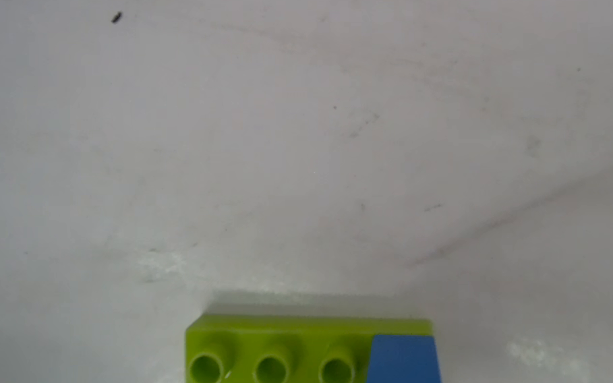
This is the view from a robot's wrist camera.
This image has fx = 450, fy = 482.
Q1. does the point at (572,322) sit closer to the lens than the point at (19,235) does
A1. yes

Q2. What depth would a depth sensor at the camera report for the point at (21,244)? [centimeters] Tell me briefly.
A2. Roughly 14.0 centimeters from the viewpoint.

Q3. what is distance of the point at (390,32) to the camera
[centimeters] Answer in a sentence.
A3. It's 11.5 centimeters away.

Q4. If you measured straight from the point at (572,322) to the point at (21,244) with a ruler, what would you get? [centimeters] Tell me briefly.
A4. 14.9 centimeters or so.

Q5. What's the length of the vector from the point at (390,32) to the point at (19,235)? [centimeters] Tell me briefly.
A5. Approximately 11.1 centimeters.

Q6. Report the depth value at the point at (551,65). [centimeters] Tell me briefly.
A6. Roughly 10.7 centimeters.

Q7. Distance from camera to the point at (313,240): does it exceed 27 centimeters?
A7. no

